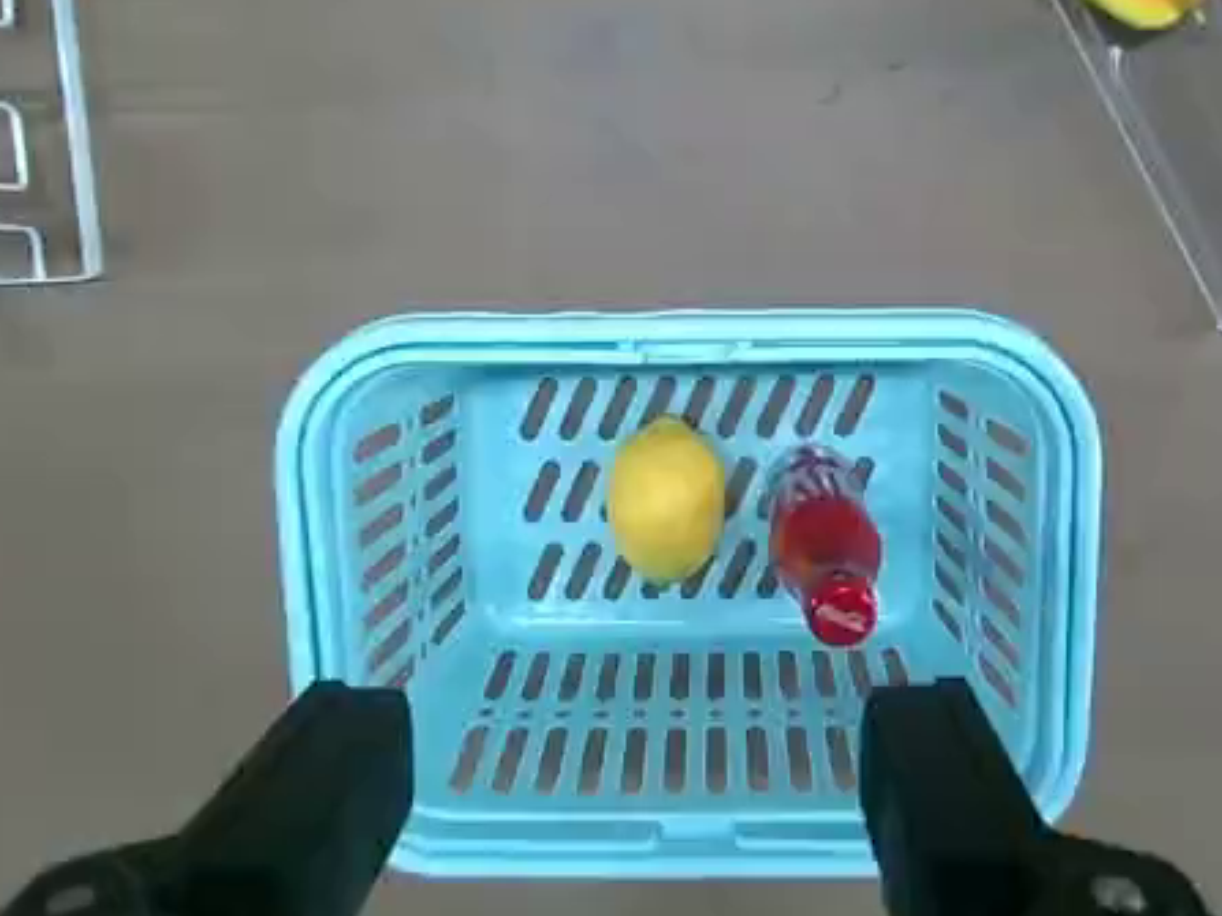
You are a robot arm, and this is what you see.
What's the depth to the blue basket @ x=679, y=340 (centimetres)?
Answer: 40.5 centimetres
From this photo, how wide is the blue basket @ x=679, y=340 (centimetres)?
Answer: 23.1 centimetres
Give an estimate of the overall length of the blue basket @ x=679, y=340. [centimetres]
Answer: 32.4 centimetres
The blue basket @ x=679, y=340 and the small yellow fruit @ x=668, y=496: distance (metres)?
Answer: 0.153 metres
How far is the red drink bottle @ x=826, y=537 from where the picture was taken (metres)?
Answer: 0.457 metres
